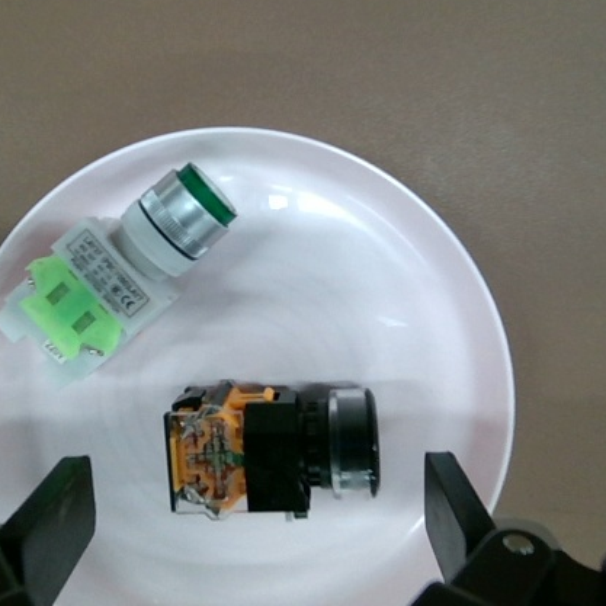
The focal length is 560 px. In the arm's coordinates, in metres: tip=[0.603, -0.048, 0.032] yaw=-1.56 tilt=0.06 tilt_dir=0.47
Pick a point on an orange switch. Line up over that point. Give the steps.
Orange switch: pixel (271, 449)
Going straight down, the gripper lands at: (260, 450)
Gap right in the picture ≈ 0.003 m
Gap up in the picture ≈ 0.000 m
Picture right, in the arm's axes = (cos(yaw), sin(yaw)) = (cos(-1.56), sin(-1.56)) = (0.011, -1.000)
Picture up, in the arm's axes = (-sin(yaw), cos(yaw)) = (1.000, 0.011)
Move = gap right × picture right + gap up × picture up = 0.003 × (0.011, -1.000) + 0.000 × (1.000, 0.011) = (0.000, -0.003) m
Goal = tip + move = (0.603, -0.048) + (0.000, -0.003) = (0.603, -0.051) m
Length of the move = √(0.000² + (-0.003)²) = 0.003 m
Lined up before the move (within 0.02 m)? 0.003 < 0.02, so yes
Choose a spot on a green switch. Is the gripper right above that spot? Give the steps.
Green switch: pixel (111, 279)
Going straight down, the gripper lands at: (260, 450)
Gap right in the picture ≈ -0.044 m
Gap up in the picture ≈ 0.053 m
Picture right, in the arm's axes = (cos(yaw), sin(yaw)) = (cos(-1.56), sin(-1.56)) = (0.011, -1.000)
Picture up, in the arm's axes = (-sin(yaw), cos(yaw)) = (1.000, 0.011)
Move = gap right × picture right + gap up × picture up = -0.044 × (0.011, -1.000) + 0.053 × (1.000, 0.011) = (0.053, 0.045) m
Goal = tip + move = (0.603, -0.048) + (0.053, 0.045) = (0.656, -0.003) m
Length of the move = √(0.053² + 0.045²) = 0.070 m
Lined up (within 0.02 m)? 0.070 ≥ 0.02, so no
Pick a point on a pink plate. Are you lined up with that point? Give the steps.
Pink plate: pixel (438, 301)
Going straight down, the gripper lands at: (260, 450)
Gap right in the picture ≈ 0.059 m
Gap up in the picture ≈ 0.042 m
Picture right, in the arm's axes = (cos(yaw), sin(yaw)) = (cos(-1.56), sin(-1.56)) = (0.011, -1.000)
Picture up, in the arm's axes = (-sin(yaw), cos(yaw)) = (1.000, 0.011)
Move = gap right × picture right + gap up × picture up = 0.059 × (0.011, -1.000) + 0.042 × (1.000, 0.011) = (0.043, -0.059) m
Goal = tip + move = (0.603, -0.048) + (0.043, -0.059) = (0.646, -0.107) m
Length of the move = √(0.043² + (-0.059)²) = 0.073 m
Lined up (within 0.02 m)? 0.073 ≥ 0.02, so no
